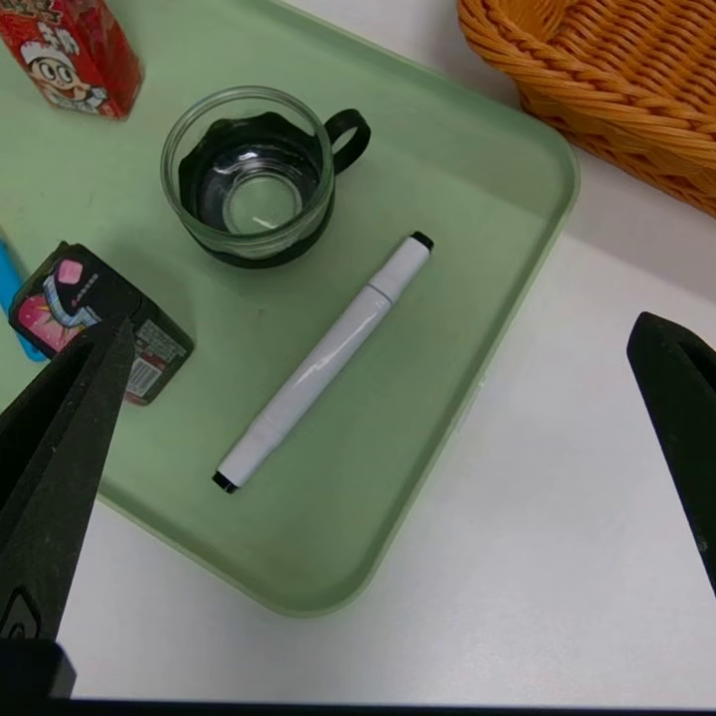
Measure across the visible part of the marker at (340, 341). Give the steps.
Physical span ≈ 15.2 cm
Edge pixels: (221, 486), (427, 237)
Apparent span = √((427 - 221)² + (486 - 237)²) = 323 px
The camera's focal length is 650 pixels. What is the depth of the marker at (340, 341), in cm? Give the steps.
Distance from the camera = focal length · physical span / apparent span = 650 · 15.2 / 323 = 30.6 cm
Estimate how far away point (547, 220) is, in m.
0.325
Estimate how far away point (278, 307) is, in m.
0.322
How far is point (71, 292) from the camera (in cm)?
24.4
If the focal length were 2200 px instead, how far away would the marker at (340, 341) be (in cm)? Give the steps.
Distance from the camera = focal length · physical span / apparent span = 2200 · 15.2 / 323 = 103.5 cm
